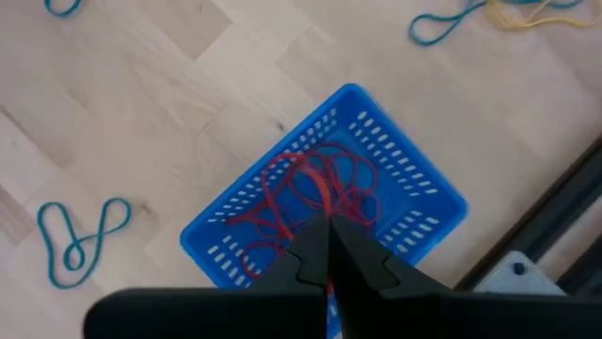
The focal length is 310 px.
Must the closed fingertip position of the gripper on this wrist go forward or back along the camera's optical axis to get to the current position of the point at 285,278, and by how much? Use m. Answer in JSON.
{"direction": "back", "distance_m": 0.048}

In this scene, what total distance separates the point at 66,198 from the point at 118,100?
0.093 metres

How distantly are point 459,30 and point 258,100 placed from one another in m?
0.179

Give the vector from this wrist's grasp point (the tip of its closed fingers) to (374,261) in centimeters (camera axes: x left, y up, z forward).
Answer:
(-0.6, -0.2, -3.9)

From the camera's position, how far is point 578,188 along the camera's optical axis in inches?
8.97

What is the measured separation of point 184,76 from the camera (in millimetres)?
256

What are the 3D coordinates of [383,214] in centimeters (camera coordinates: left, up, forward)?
(-6.4, -3.5, 24.4)

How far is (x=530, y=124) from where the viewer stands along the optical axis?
0.249 metres

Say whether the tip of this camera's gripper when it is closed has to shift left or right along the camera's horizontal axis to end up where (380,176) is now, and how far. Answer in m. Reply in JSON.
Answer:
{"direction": "right", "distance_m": 0.052}

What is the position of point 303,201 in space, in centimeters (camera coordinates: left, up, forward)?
(0.0, -2.4, 24.7)

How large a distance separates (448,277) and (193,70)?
0.888ft

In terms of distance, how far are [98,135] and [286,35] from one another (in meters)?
0.180

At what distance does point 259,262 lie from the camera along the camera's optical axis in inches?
9.58

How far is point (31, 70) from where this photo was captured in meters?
0.259

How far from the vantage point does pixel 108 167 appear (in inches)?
10.01

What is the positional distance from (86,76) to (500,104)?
1.150ft

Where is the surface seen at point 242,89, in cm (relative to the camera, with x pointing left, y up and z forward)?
(5.1, 6.8, 25.5)

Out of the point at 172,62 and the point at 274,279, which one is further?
the point at 172,62

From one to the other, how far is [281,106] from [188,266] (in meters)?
0.153

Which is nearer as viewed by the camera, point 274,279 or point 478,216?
point 274,279

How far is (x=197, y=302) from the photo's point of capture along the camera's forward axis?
35 millimetres

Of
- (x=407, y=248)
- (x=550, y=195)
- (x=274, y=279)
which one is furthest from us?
(x=550, y=195)

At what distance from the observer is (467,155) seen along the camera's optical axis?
249 millimetres

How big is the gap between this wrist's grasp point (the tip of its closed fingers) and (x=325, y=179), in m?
0.138

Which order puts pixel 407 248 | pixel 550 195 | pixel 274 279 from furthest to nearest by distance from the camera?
pixel 550 195
pixel 407 248
pixel 274 279

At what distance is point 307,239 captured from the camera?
0.081m

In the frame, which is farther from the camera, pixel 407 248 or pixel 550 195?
pixel 550 195
